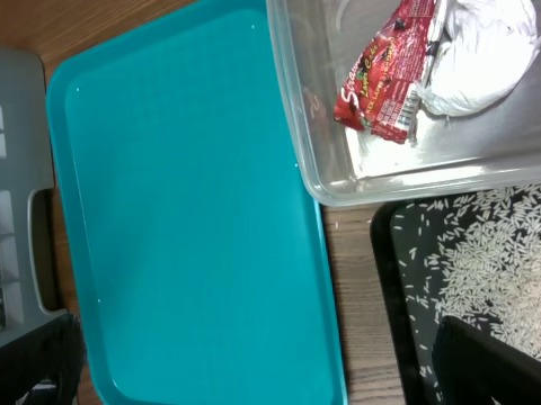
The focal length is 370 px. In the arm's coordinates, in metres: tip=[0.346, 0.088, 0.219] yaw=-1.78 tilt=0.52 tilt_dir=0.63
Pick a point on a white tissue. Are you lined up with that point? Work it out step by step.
White tissue: pixel (480, 51)
Spot straight below the gripper: (364, 221)
Error right in the picture ≈ 0.071 m
Error up in the picture ≈ 0.116 m
Picture right, in the arm's axes = (cos(yaw), sin(yaw)) = (cos(-1.78), sin(-1.78)) = (-0.208, -0.978)
Picture up, in the arm's axes = (-sin(yaw), cos(yaw)) = (0.978, -0.208)
Move = error right * picture right + error up * picture up = 0.071 * (-0.208, -0.978) + 0.116 * (0.978, -0.208) = (0.099, -0.094) m
Goal = tip + move = (0.346, 0.088) + (0.099, -0.094) = (0.445, -0.006) m
Distance to move = sqrt(0.099^2 + (-0.094)^2) = 0.137 m
Lined up (within 0.02 m)? 0.137 >= 0.02, so no
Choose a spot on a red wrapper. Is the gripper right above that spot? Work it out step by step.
Red wrapper: pixel (384, 73)
Spot straight below the gripper: (364, 221)
Error right in the picture ≈ 0.014 m
Error up in the picture ≈ 0.112 m
Picture right, in the arm's axes = (cos(yaw), sin(yaw)) = (cos(-1.78), sin(-1.78)) = (-0.208, -0.978)
Picture up, in the arm's axes = (-sin(yaw), cos(yaw)) = (0.978, -0.208)
Move = error right * picture right + error up * picture up = 0.014 * (-0.208, -0.978) + 0.112 * (0.978, -0.208) = (0.107, -0.037) m
Goal = tip + move = (0.346, 0.088) + (0.107, -0.037) = (0.453, 0.051) m
Distance to move = sqrt(0.107^2 + (-0.037)^2) = 0.113 m
Lined up (within 0.02 m)? 0.113 >= 0.02, so no
